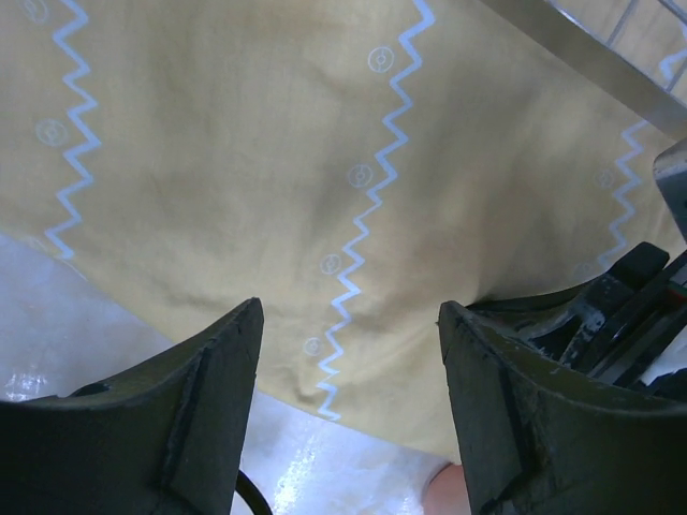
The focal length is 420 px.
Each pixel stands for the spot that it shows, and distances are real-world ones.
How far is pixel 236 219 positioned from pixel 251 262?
2.4 centimetres

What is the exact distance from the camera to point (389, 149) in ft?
0.669

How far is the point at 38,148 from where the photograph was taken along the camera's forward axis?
0.183 m

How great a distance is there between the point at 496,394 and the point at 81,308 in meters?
0.211

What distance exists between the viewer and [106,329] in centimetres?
22.1

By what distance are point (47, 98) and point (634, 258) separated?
24.4 centimetres

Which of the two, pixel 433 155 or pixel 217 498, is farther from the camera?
pixel 433 155

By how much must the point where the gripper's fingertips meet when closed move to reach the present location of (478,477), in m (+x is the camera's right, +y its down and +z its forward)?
(0.031, 0.036, -0.045)

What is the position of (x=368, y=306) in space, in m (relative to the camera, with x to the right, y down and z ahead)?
(0.011, 0.028, 0.240)

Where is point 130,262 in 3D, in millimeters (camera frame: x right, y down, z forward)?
(-110, 2, 210)

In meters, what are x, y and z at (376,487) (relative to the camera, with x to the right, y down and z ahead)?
(0.020, 0.168, 0.306)

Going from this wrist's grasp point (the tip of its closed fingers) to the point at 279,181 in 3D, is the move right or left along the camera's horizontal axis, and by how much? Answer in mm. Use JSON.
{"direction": "left", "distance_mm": 35}

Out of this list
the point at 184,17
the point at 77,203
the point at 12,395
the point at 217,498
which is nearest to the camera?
the point at 217,498

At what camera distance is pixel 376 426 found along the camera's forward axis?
0.259 meters

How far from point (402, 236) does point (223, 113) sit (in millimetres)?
107

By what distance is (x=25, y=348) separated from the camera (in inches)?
8.54

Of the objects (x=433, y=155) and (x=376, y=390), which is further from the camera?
(x=376, y=390)

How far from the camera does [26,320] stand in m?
0.211

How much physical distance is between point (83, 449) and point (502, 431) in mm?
75

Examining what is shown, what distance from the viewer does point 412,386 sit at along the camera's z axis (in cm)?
25.6

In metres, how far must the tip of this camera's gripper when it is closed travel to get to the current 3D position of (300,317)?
0.094

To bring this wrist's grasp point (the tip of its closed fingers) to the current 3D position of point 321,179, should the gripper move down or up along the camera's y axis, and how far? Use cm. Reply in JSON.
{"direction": "up", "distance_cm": 5.8}

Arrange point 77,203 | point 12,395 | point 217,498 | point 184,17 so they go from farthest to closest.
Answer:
point 12,395, point 77,203, point 184,17, point 217,498

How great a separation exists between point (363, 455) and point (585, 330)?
20.1cm

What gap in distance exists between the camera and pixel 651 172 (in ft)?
0.740

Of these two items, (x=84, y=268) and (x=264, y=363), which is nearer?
(x=84, y=268)

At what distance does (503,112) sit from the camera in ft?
0.646
